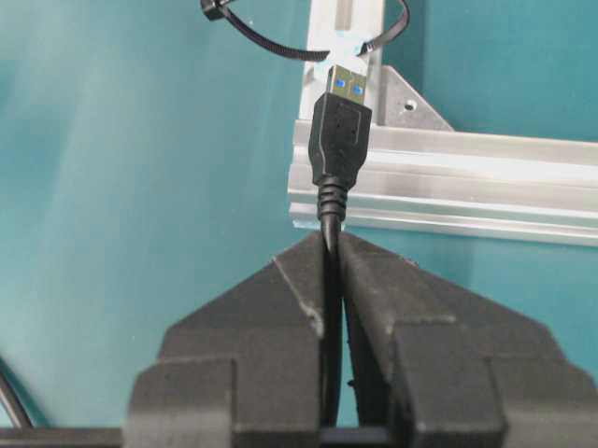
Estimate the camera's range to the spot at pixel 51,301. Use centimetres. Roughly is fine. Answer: 24 cm
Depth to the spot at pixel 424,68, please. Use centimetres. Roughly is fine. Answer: 27 cm
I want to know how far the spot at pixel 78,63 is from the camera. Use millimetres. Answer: 273 mm
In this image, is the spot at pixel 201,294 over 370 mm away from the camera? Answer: no
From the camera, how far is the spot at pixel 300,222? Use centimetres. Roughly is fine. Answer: 24 cm
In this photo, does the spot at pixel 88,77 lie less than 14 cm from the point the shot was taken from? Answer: no
